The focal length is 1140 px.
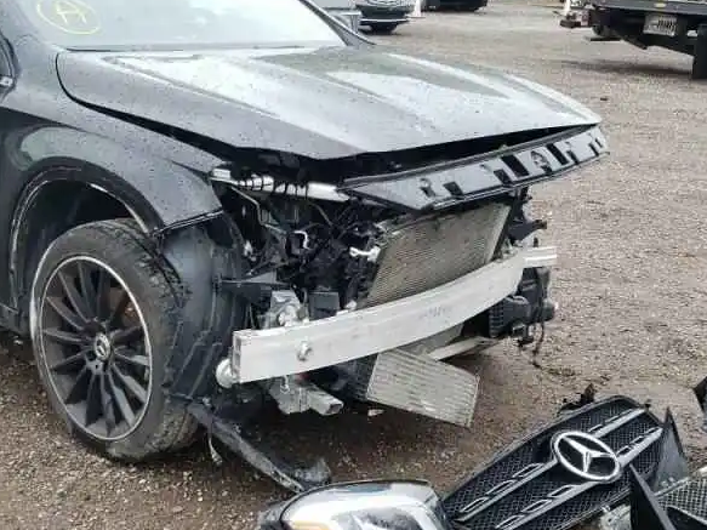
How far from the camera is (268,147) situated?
321cm

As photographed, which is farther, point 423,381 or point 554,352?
point 554,352

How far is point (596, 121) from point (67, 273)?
6.08 ft

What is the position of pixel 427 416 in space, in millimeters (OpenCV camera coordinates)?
(256, 531, 3996)

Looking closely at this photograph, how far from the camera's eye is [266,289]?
3.36m

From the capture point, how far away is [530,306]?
14.3 ft

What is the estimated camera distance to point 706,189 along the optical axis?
8.90 meters

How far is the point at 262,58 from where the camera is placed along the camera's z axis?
160 inches

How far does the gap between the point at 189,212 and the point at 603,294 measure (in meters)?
3.27

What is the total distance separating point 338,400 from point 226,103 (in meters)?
0.95

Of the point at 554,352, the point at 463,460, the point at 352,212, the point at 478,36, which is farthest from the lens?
the point at 478,36

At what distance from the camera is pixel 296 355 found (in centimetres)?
327

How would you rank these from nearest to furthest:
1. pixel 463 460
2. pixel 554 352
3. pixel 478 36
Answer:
1. pixel 463 460
2. pixel 554 352
3. pixel 478 36

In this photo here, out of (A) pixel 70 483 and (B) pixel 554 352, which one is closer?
(A) pixel 70 483

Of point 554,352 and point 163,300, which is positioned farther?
point 554,352

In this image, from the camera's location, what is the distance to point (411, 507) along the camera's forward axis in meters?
3.23

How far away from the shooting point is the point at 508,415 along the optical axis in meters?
4.40

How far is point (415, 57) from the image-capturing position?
4593 mm

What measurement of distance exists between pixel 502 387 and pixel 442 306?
3.61ft

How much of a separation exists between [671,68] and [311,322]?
14927 millimetres

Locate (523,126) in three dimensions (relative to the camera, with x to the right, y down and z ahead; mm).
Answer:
(526, -428, 3700)

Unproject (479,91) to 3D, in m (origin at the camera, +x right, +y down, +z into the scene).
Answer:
(0.41, -0.57, 3.93)

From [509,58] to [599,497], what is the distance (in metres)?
14.3
